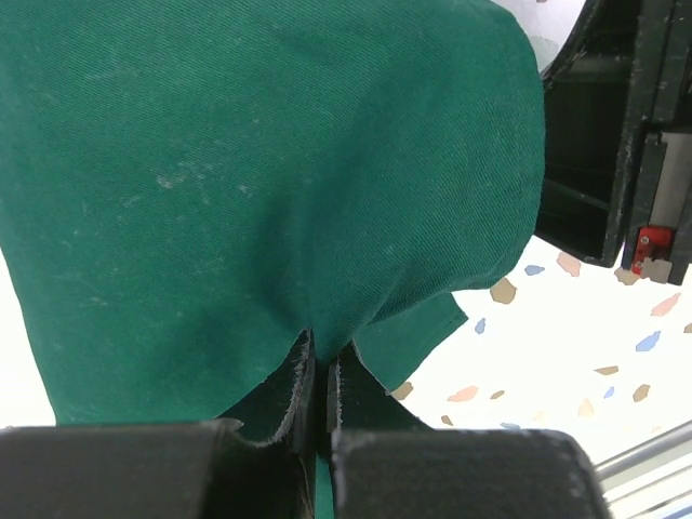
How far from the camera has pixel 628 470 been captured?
0.318m

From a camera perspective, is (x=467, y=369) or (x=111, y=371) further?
(x=467, y=369)

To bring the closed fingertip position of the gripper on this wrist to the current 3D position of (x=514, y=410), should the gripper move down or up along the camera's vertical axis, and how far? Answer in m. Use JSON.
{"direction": "down", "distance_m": 0.072}

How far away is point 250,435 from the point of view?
0.064 meters

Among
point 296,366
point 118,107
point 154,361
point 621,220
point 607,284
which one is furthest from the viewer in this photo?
point 607,284

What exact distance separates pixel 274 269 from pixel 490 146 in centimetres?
10.6

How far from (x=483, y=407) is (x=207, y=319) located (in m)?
0.183

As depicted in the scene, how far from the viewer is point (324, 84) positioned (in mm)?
165

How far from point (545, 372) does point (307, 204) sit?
0.191 meters

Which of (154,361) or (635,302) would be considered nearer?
(154,361)

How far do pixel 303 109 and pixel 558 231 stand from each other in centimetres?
10.8

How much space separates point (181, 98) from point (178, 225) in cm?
5.1

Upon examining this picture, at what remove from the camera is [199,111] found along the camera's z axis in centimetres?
16.7

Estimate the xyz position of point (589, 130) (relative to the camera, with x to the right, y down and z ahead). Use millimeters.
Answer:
(74, -41, 130)

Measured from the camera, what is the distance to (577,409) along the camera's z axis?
282 mm

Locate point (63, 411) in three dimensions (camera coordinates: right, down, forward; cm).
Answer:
(-14.0, 7.2, 20.1)

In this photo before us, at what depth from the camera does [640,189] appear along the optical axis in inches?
4.61

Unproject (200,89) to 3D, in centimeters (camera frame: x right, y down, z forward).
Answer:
(-6.0, -6.8, 16.4)

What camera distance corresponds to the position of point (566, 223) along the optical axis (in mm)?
150

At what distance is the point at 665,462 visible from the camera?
31.7 centimetres

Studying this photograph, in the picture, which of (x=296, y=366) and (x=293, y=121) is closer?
(x=296, y=366)

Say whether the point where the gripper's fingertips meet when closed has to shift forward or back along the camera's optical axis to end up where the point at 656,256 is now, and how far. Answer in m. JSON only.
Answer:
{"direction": "back", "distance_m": 0.025}

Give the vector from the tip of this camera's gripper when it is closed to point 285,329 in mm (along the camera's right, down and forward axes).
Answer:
(-24, 7, 51)

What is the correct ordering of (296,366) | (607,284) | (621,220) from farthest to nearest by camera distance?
(607,284) → (621,220) → (296,366)

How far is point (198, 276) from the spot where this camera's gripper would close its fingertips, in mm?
74

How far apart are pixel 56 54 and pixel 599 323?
0.995 feet

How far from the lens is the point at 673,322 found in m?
0.262
